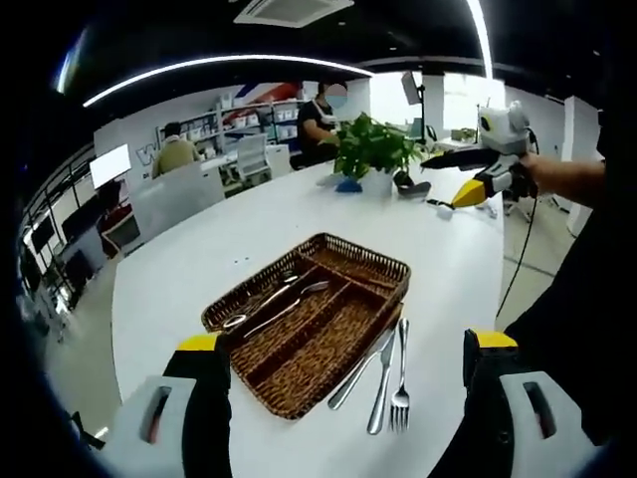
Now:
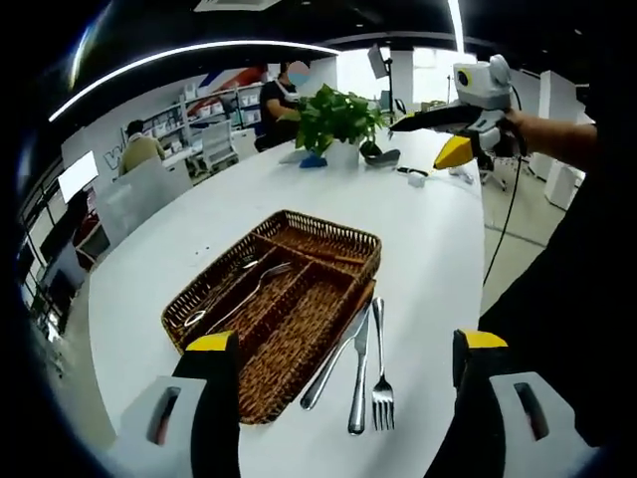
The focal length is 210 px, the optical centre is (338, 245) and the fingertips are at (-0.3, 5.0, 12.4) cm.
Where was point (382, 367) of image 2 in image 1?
[403, 377]
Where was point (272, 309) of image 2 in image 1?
[312, 320]
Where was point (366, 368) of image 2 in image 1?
[389, 378]
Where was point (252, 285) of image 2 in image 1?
[292, 297]
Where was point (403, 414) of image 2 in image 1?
[418, 421]
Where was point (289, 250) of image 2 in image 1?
[329, 270]
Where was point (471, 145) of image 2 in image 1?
[484, 188]
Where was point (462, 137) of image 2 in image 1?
[477, 181]
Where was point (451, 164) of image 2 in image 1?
[468, 204]
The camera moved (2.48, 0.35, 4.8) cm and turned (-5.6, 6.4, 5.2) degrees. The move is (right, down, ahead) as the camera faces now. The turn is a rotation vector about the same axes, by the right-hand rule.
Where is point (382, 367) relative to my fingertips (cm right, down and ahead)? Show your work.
Match in image 1: (403, 377)
Lens distortion: too large to triangulate
Depth: about 23.7 cm
Right of the camera: about 5.8 cm
Down from the camera: about 15.9 cm
From the fingertips = (right, down, depth) - fingertips = (5.8, 15.9, 23.7) - (-0.3, 5.0, 12.4) = (6.1, 10.9, 11.3) cm
Between the fingers? no
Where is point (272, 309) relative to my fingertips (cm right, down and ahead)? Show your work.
Match in image 1: (312, 320)
Lens distortion: too large to triangulate
Depth: about 27.6 cm
Right of the camera: about -9.4 cm
Down from the camera: about 9.0 cm
From the fingertips = (right, down, depth) - fingertips = (-9.4, 9.0, 27.6) - (-0.3, 5.0, 12.4) = (-9.1, 4.0, 15.2) cm
Between the fingers? no
